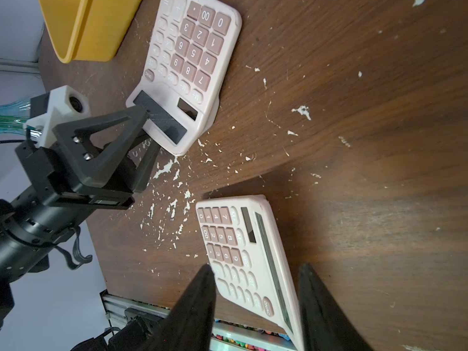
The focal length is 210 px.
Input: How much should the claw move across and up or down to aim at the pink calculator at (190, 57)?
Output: left: 66 millimetres and up: 79 millimetres
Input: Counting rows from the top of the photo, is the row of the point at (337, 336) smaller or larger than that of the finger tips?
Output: larger
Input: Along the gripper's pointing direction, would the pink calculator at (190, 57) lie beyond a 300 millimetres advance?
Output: no
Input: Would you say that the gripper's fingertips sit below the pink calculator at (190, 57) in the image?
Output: yes
